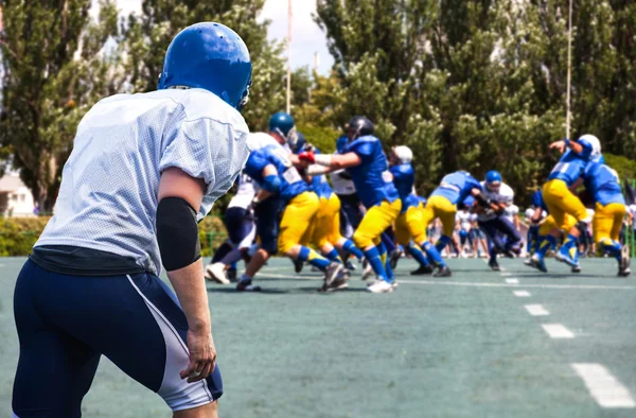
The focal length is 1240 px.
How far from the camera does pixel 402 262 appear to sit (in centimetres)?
2302

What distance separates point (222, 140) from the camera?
9.65 feet

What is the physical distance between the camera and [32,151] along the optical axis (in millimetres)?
37281

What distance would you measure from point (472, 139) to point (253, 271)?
29.0 meters

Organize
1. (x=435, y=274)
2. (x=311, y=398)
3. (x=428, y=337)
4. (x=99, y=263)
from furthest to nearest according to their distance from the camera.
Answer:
(x=435, y=274)
(x=428, y=337)
(x=311, y=398)
(x=99, y=263)

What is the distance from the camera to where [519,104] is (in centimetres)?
4147

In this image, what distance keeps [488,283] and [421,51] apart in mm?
27980

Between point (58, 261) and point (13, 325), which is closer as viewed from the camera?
point (58, 261)

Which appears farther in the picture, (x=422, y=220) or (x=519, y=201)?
(x=519, y=201)

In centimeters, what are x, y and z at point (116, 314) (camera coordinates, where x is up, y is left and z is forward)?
(-25, 47, 291)

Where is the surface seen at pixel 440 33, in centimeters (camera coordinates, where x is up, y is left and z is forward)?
(585, -409, 4153)

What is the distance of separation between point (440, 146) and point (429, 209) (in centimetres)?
2270

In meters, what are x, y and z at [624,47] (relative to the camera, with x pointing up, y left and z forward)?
(5.50, -10.43, 42.31)

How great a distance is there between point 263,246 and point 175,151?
30.5ft

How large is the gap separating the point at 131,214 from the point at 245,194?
1120cm

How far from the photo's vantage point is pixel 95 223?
9.77ft

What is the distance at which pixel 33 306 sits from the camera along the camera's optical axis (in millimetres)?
2994

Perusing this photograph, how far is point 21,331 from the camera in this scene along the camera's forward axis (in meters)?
3.04

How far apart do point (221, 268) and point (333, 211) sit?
1612 millimetres

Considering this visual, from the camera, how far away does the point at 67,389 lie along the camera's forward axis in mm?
3014

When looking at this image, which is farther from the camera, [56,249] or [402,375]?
[402,375]

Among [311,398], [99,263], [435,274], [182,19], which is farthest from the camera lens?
[182,19]

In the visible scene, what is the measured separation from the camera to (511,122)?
40.4 meters
